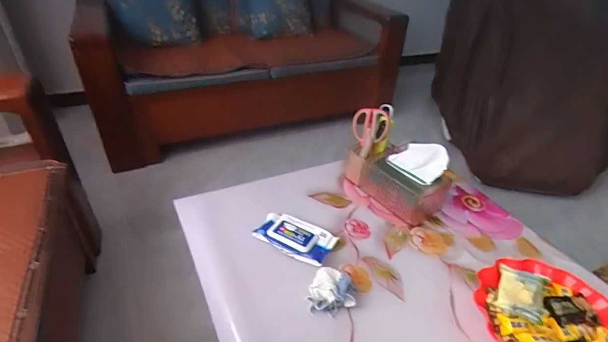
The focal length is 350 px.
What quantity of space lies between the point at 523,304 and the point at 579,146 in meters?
1.273

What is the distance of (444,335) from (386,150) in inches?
17.71

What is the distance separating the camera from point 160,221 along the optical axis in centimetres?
152.9

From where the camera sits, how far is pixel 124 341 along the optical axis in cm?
91.5

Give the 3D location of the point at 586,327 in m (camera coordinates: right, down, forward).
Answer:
(0.465, 0.258, 0.582)

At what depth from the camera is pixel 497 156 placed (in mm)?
1640

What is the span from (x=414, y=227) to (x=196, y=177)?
3.601 feet

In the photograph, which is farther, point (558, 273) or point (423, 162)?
point (423, 162)

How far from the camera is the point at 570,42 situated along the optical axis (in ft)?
4.896

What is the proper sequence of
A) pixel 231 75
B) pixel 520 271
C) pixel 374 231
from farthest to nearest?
pixel 231 75, pixel 374 231, pixel 520 271

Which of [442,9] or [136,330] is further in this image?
[442,9]

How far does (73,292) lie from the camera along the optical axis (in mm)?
1028

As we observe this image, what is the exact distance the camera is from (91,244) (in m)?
1.133

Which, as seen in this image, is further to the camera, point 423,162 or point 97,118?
point 97,118

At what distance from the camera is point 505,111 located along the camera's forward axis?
1.594m

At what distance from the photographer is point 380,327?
59.4cm

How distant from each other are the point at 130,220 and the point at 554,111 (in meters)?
1.915

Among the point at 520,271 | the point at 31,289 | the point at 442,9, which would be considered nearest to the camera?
the point at 520,271

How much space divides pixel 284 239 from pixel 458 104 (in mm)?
1335

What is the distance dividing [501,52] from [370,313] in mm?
1433

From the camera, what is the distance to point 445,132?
6.192ft

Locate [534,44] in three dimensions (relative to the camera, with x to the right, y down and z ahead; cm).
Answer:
(100.4, -55.3, 153.9)

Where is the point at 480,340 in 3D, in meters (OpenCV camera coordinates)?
(0.277, 0.265, 0.552)
